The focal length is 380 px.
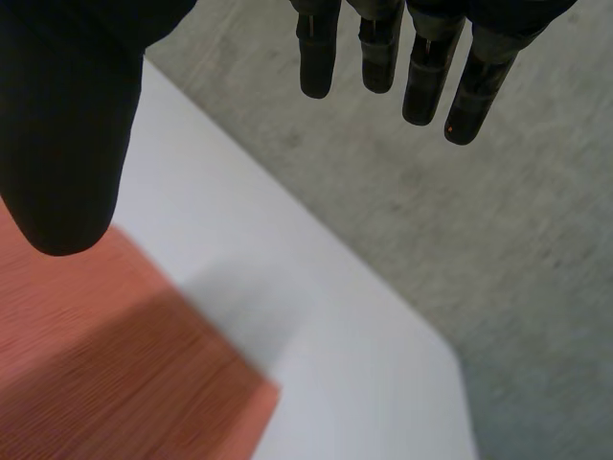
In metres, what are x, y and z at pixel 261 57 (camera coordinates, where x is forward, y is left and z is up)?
(0.613, 0.067, 0.275)

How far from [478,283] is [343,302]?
26.3cm

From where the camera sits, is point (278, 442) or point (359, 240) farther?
point (359, 240)

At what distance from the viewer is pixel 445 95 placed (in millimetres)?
548

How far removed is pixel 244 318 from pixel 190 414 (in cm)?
10.4

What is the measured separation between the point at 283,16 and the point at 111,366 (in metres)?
0.561

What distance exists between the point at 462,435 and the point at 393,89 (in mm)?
470

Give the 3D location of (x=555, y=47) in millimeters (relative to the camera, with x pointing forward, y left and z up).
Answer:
(497, -335, 239)

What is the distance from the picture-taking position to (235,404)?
0.812ft

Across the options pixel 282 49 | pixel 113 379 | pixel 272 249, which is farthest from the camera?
pixel 282 49

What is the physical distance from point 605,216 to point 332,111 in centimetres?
41.8

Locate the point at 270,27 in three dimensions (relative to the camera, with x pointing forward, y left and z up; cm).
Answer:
(59.8, 5.2, 31.8)

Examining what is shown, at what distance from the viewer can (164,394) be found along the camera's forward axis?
0.221 meters

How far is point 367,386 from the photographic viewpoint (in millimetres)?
361

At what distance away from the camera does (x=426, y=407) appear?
16.30 inches

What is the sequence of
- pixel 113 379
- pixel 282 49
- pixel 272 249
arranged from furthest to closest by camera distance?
pixel 282 49, pixel 272 249, pixel 113 379

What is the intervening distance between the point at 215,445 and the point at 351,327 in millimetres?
238

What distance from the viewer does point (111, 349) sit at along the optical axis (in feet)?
0.723

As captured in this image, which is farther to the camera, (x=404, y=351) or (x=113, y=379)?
(x=404, y=351)

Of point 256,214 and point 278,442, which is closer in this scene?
point 278,442

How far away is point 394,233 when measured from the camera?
0.619 meters

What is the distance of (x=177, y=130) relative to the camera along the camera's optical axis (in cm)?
52.7

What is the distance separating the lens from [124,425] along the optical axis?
194 millimetres
